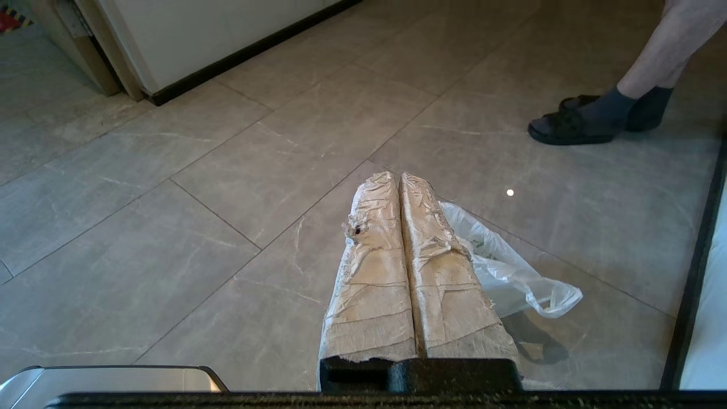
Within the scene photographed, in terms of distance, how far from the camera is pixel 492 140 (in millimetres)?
1172

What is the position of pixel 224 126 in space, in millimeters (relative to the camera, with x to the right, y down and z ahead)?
(-472, -268, 1242)

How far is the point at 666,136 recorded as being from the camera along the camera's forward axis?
1171 mm

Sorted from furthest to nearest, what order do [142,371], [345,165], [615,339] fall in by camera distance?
[345,165] → [615,339] → [142,371]

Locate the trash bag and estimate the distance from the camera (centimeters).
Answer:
[508,272], 60.3 centimeters

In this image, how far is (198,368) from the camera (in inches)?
18.57

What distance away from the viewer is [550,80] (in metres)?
1.387

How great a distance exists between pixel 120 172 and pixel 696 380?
143.5 centimetres

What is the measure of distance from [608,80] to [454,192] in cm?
87.7

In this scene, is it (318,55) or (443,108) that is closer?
(443,108)

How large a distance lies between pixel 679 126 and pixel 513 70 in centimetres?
58.5

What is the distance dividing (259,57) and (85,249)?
1.007 metres

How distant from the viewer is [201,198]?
1028 millimetres

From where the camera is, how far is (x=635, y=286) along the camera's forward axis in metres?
0.830

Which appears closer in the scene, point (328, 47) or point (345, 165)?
point (345, 165)

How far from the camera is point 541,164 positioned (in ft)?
3.587

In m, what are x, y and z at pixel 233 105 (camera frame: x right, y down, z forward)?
(-0.470, -0.362, 1.323)

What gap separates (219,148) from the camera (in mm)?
1170
